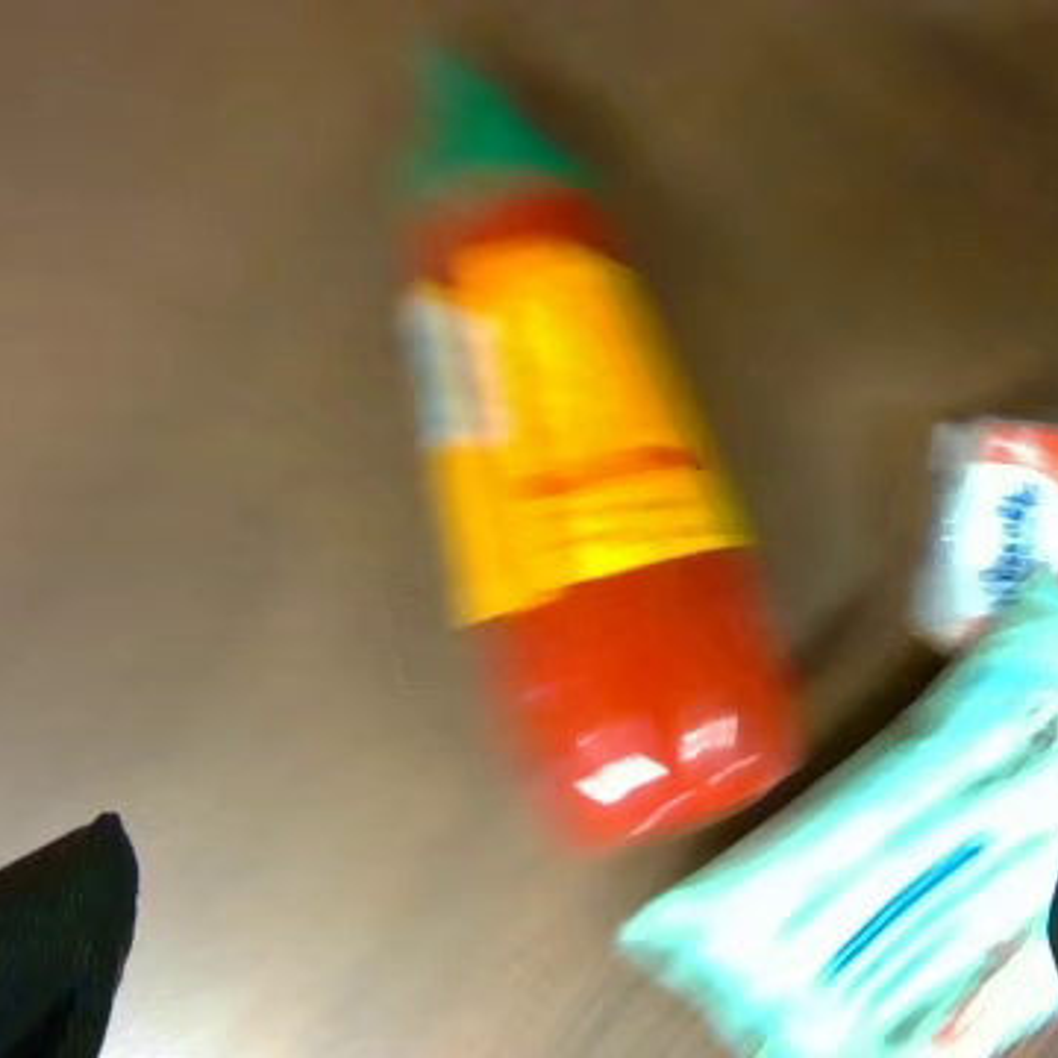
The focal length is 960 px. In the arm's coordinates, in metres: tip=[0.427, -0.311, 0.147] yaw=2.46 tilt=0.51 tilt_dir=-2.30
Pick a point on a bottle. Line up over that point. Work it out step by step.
Bottle: pixel (606, 598)
Going straight down, the gripper lands at: (582, 738)
Gap right in the image ≈ 0.004 m
Gap up in the image ≈ 0.028 m
Image right, in the arm's axes = (cos(yaw), sin(yaw)) = (cos(2.46), sin(2.46)) = (-0.777, 0.630)
Image up, in the arm's axes = (-sin(yaw), cos(yaw)) = (-0.630, -0.777)
Move = gap right × image right + gap up × image up = 0.004 × (-0.777, 0.630) + 0.028 × (-0.630, -0.777) = (-0.021, -0.019) m
Target = tip + move = (0.427, -0.311) + (-0.021, -0.019) = (0.406, -0.330) m
Length of the move = √((-0.021)² + (-0.019)²) = 0.028 m
Lined up to begin with (within 0.02 m)? 0.028 ≥ 0.02, so no
